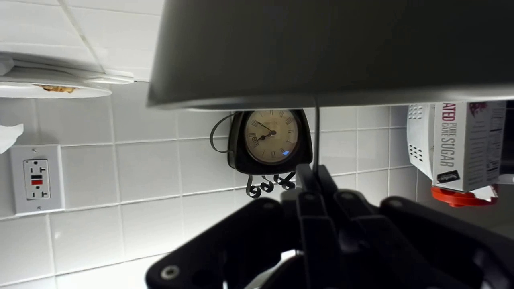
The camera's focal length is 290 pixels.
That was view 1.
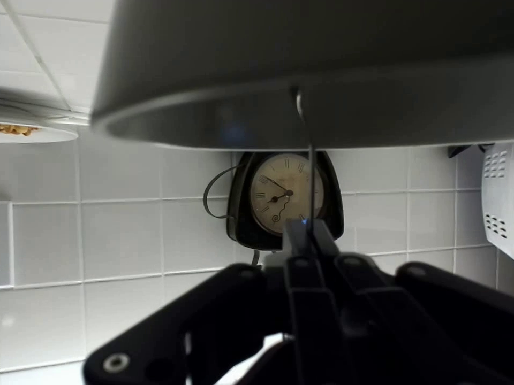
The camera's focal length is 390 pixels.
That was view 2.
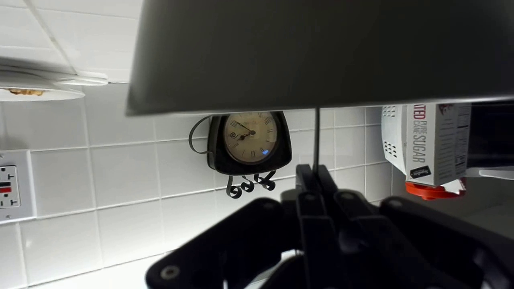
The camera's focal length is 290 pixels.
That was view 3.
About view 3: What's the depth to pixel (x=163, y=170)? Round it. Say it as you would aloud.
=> Fifty-seven centimetres.
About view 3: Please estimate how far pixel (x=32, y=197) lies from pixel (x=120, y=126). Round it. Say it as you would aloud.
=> Eighteen centimetres.
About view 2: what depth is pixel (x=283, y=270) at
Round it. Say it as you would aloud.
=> Thirteen centimetres.
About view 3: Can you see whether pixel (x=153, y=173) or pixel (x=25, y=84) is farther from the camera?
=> Pixel (x=153, y=173).
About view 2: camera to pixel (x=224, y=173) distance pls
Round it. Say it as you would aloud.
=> Sixty centimetres.
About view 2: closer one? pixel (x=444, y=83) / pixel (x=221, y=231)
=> Pixel (x=444, y=83).
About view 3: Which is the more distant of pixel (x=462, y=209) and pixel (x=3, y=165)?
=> Pixel (x=462, y=209).
